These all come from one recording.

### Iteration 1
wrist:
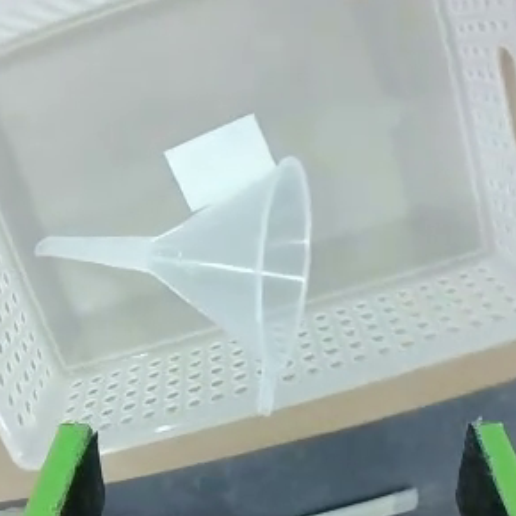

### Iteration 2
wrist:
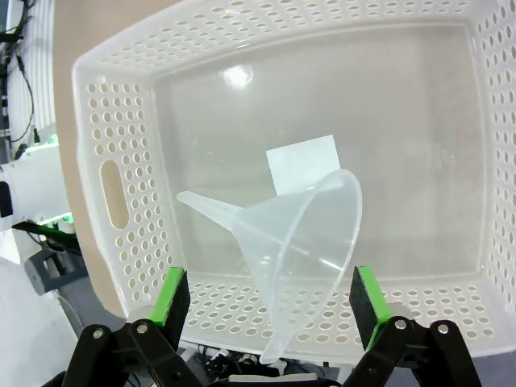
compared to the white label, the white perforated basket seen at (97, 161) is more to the left in this shot.
